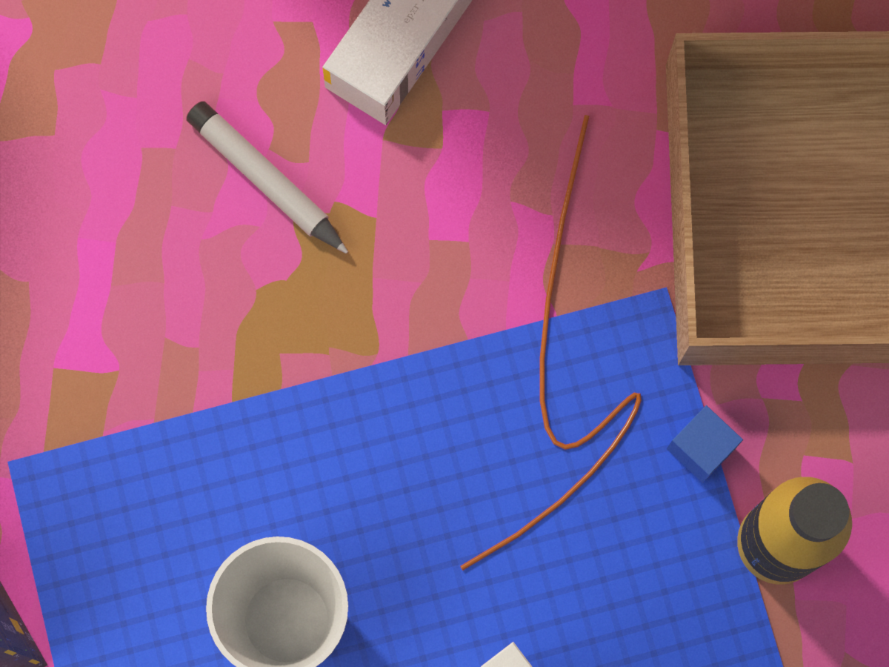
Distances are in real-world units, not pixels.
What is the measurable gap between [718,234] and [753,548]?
8.04 inches

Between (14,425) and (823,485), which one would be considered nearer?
(823,485)

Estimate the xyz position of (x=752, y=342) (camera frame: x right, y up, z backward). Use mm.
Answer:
(179, -5, -1191)

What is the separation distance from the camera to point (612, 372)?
4.072 feet

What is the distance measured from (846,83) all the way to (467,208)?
0.823 ft

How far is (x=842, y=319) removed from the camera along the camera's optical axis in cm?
124.7

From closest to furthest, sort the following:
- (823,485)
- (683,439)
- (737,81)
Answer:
1. (823,485)
2. (683,439)
3. (737,81)

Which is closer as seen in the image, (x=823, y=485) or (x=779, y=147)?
(x=823, y=485)

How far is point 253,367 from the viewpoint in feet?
4.074

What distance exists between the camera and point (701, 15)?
1296 millimetres

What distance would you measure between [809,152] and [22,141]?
0.489 metres

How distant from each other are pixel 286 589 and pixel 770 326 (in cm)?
33.2

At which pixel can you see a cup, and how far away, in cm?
(277, 605), 120.3 cm

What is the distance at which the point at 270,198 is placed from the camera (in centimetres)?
125.6

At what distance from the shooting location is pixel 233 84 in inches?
50.49

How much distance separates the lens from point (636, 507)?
4.012 feet

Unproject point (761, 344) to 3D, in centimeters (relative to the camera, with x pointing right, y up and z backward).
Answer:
(18.4, -0.6, -119.1)

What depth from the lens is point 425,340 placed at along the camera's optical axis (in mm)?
1247
